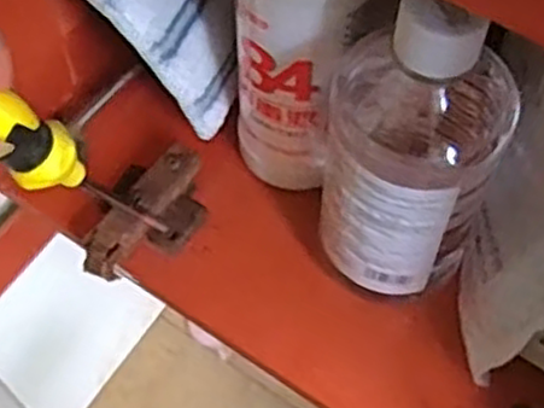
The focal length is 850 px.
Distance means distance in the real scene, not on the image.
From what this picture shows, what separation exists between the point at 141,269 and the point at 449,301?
153mm

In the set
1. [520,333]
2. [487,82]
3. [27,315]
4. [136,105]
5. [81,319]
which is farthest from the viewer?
[81,319]

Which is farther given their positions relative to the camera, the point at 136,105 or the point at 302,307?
the point at 136,105

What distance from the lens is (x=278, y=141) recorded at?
410mm

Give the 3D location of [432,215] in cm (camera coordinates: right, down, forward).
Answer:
(6.2, 0.4, 32.9)

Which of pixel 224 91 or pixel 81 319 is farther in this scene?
pixel 81 319

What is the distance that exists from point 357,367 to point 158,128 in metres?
0.18

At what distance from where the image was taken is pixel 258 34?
14.00 inches

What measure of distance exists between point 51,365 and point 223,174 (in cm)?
34.4

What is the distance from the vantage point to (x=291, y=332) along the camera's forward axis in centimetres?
41.6

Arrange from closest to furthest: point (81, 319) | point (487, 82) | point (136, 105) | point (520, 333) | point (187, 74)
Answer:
1. point (487, 82)
2. point (520, 333)
3. point (187, 74)
4. point (136, 105)
5. point (81, 319)

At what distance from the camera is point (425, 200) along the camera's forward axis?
12.70 inches

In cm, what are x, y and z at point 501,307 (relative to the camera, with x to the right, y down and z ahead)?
(10.0, 4.5, 37.2)

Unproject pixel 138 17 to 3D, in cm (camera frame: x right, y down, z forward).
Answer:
(-6.1, -8.5, 38.3)

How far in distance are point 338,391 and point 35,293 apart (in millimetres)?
317

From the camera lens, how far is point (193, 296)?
16.56 inches

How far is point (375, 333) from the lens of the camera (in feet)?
1.37

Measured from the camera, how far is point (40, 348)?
0.69 metres

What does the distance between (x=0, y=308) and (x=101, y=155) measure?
8.42 inches

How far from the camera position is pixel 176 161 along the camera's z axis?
0.44m

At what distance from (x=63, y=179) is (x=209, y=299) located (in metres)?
0.11

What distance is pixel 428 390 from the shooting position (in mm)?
400

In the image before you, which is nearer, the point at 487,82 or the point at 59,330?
the point at 487,82
